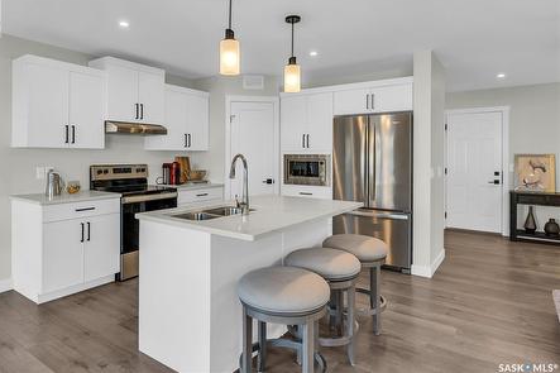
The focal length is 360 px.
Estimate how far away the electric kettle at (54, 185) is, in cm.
355.3
